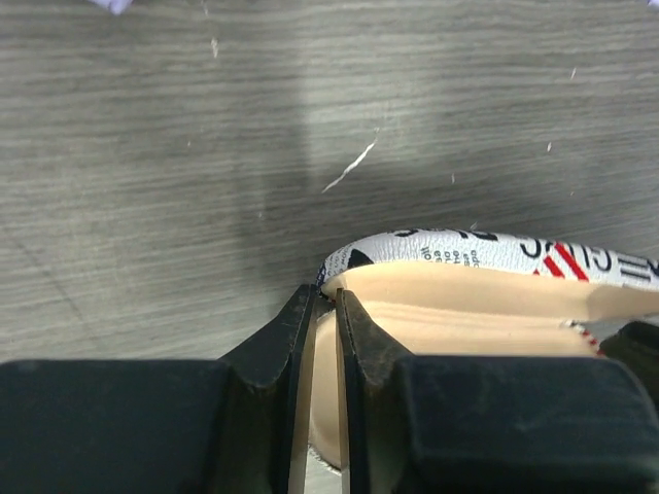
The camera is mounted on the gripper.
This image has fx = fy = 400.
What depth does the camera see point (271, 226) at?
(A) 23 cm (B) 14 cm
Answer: B
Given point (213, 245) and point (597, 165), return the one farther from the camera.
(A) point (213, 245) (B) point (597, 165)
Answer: B
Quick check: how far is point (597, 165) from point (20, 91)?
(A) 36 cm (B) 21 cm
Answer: B
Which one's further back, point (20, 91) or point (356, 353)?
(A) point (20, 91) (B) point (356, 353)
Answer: A
